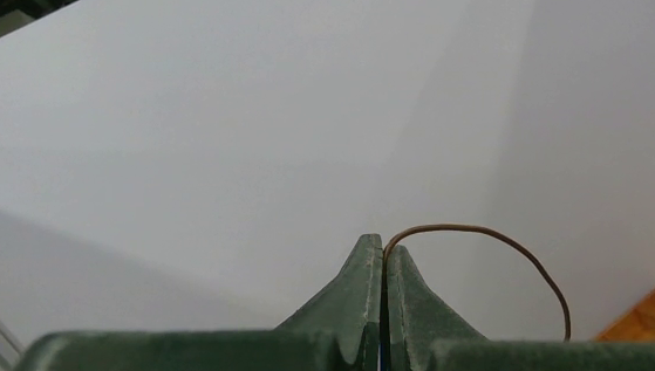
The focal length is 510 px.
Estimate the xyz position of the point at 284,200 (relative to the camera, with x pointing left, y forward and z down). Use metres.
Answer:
(0.060, 0.746, 0.022)

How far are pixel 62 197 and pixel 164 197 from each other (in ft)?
0.396

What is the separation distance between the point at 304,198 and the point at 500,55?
1.271ft

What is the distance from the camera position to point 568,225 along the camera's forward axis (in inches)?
33.77

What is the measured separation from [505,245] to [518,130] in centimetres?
19.6

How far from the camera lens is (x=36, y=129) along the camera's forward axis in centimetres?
66.9

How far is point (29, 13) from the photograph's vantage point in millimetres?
3511

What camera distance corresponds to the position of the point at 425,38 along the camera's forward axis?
29.84 inches

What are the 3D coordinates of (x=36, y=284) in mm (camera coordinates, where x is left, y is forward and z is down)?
(370, 691, 128)

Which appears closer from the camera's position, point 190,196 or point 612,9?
point 190,196

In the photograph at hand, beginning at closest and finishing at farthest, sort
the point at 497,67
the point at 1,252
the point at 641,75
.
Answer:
the point at 1,252 → the point at 497,67 → the point at 641,75

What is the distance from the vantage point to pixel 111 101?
68.3 centimetres

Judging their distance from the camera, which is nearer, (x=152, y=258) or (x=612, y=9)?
(x=152, y=258)

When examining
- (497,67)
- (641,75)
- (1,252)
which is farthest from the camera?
(641,75)

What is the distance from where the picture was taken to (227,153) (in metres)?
0.721

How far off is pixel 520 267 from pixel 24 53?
78.9 centimetres

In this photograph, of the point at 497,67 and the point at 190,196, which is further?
the point at 497,67

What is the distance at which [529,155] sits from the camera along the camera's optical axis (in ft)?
2.698

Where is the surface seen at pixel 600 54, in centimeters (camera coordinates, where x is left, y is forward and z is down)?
(-47.3, 82.7, -22.8)

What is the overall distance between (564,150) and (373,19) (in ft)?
1.312

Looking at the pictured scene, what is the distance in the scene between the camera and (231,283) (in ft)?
2.444

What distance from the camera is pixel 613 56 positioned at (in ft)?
2.734

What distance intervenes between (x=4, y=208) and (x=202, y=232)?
0.772ft
